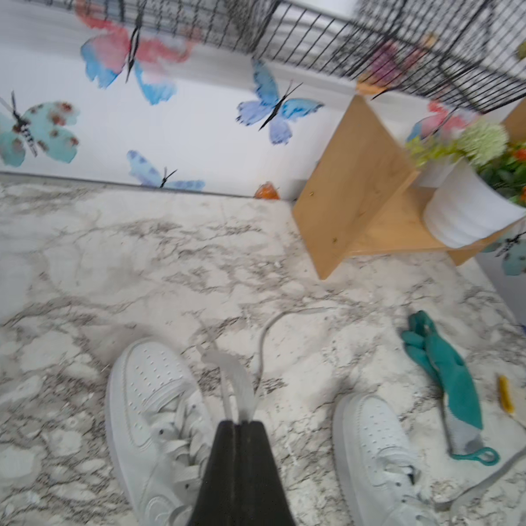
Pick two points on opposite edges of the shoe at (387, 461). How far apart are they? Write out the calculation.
True size ~ 9.0 cm
Opposite edges: (338, 477), (415, 453)
Size in pixels = sqrt((415 - 338)**2 + (477 - 453)**2) = 81 px
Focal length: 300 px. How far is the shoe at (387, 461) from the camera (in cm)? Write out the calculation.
Depth = focal length * true size / size in pixels = 300 * 9.0 / 81 = 33.3 cm
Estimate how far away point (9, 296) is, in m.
0.362
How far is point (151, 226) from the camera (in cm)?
47.7
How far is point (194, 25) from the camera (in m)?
0.368
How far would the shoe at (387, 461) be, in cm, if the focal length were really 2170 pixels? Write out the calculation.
Depth = focal length * true size / size in pixels = 2170 * 9.0 / 81 = 241.1 cm
